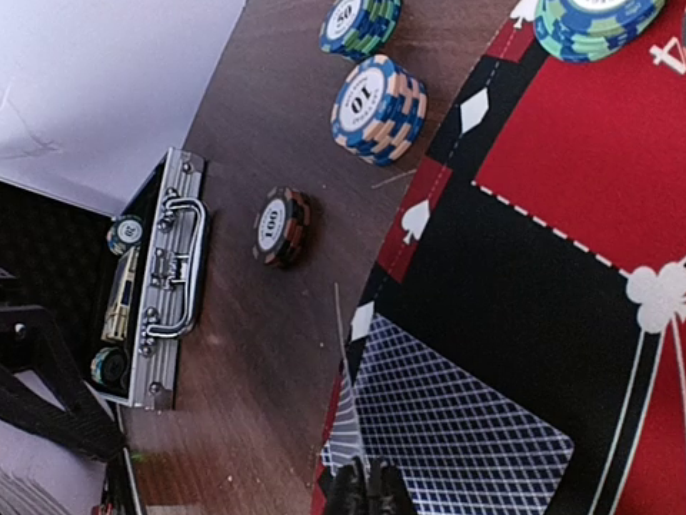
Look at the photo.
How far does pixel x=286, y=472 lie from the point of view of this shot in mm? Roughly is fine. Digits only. 198
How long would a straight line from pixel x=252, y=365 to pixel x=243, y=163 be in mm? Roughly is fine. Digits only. 142
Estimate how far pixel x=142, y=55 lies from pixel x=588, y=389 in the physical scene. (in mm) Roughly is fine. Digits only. 525
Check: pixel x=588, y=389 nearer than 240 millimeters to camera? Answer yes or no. Yes.
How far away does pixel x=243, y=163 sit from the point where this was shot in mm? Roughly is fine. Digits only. 319
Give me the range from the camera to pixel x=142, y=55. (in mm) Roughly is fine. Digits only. 469
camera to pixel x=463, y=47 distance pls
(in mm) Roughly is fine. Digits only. 167
